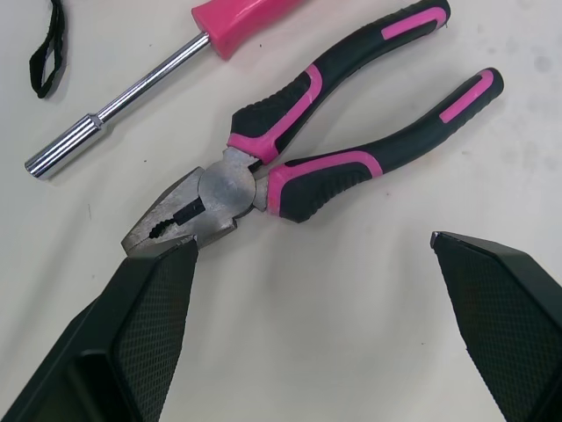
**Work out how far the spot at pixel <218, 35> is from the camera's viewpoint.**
13.3 centimeters

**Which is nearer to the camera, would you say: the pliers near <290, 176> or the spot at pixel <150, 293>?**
the spot at pixel <150, 293>

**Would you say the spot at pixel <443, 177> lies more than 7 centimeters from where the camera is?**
yep

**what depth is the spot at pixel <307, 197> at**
12.1 centimeters

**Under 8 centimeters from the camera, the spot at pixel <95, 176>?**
nope

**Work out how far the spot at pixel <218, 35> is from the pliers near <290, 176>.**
6.4 centimeters

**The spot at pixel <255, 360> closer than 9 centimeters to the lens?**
nope

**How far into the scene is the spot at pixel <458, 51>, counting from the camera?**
15.1 centimeters

